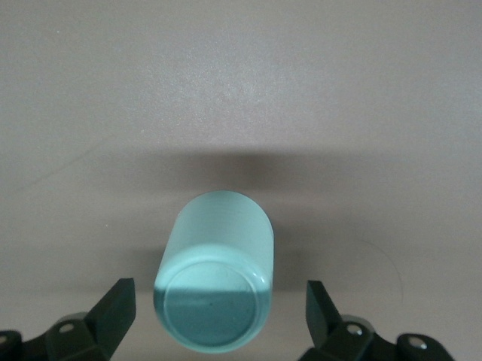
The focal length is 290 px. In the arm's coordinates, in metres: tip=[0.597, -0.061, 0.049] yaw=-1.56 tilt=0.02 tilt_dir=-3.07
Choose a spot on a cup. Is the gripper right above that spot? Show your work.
Cup: pixel (217, 292)
Going straight down, the gripper lands at: (223, 287)
Error right in the image ≈ -0.002 m
Error up in the image ≈ 0.011 m
Image right, in the arm's axes = (cos(yaw), sin(yaw)) = (cos(-1.56), sin(-1.56)) = (0.011, -1.000)
Image up, in the arm's axes = (-sin(yaw), cos(yaw)) = (1.000, 0.011)
Move = error right × image right + error up × image up = -0.002 × (0.011, -1.000) + 0.011 × (1.000, 0.011) = (0.011, 0.002) m
New position = tip + move = (0.597, -0.061) + (0.011, 0.002) = (0.608, -0.059) m
Length of the move = √(0.011² + 0.002²) = 0.011 m
Lined up (within 0.02 m)? 0.011 < 0.02, so yes
